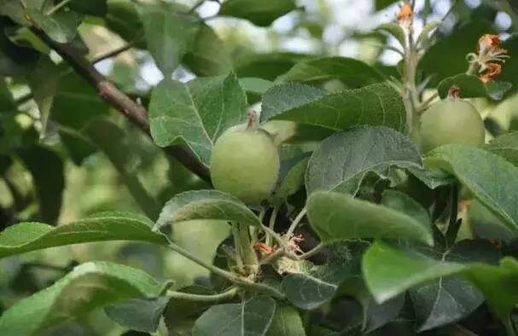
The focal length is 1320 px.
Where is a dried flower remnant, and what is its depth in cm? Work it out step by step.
Pixel: (487, 58)
Edge pixels: (481, 80), (495, 35)
Size in the image = sqrt((495 - 481)**2 + (80 - 35)**2) = 47 px
Physical size ~ 2.1 cm
Distance = focal length * physical size / size in the image = 1320 * 2.1 / 47 = 59.0 cm
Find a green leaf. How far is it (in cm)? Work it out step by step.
Pixel: (334, 107)
Edge pixels: (263, 103), (403, 108)
Size in the image = sqrt((403 - 263)**2 + (108 - 103)**2) = 140 px
Physical size ~ 5.4 cm
Distance = focal length * physical size / size in the image = 1320 * 5.4 / 140 = 50.9 cm
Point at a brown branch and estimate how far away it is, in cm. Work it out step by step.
Pixel: (120, 101)
Edge pixels: (33, 27), (209, 179)
Size in the image = sqrt((209 - 33)**2 + (179 - 27)**2) = 233 px
Physical size ~ 11.6 cm
Distance = focal length * physical size / size in the image = 1320 * 11.6 / 233 = 65.7 cm
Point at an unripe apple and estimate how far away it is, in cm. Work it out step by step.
Pixel: (245, 164)
Edge pixels: (237, 126), (253, 203)
Size in the image = sqrt((253 - 237)**2 + (203 - 126)**2) = 79 px
Physical size ~ 3.0 cm
Distance = focal length * physical size / size in the image = 1320 * 3.0 / 79 = 50.1 cm
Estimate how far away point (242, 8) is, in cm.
74.3
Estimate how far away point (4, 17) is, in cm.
67.1
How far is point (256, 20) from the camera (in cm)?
75.1
